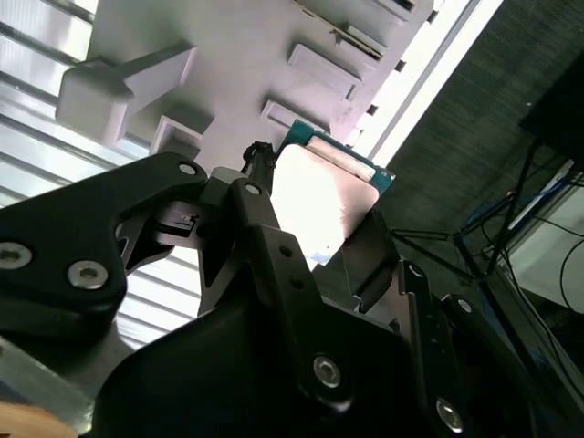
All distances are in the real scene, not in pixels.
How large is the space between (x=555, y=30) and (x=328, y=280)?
43.28 inches

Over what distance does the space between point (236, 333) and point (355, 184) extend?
85 mm

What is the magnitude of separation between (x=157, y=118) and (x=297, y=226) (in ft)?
0.717

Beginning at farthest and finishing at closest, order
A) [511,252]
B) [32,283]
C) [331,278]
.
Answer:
[331,278], [511,252], [32,283]

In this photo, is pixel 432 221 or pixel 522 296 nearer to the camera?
pixel 522 296

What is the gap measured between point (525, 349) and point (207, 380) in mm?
990

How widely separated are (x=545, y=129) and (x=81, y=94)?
4.245ft

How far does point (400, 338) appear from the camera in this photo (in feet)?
0.300

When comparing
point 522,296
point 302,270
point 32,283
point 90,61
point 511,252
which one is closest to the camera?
point 32,283

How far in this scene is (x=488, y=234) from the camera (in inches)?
50.35

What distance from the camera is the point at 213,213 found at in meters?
0.105

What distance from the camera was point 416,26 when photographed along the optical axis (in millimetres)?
264

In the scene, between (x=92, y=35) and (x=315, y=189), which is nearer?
(x=315, y=189)

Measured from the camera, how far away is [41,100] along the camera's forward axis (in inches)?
12.36

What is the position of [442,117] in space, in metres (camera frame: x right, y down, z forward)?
(0.475, -0.310, 1.129)

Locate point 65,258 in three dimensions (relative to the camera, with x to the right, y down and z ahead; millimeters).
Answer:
(-41, 8, 65)

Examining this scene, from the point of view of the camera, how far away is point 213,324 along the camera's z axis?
73 millimetres

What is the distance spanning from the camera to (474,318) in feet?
0.362

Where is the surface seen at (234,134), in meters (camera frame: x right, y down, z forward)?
(-0.049, -0.071, 0.316)

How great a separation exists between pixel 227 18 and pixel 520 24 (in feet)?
3.460

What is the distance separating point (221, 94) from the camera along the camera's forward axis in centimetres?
29.7

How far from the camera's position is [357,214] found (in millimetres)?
149

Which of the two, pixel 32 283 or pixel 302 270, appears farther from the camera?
pixel 302 270
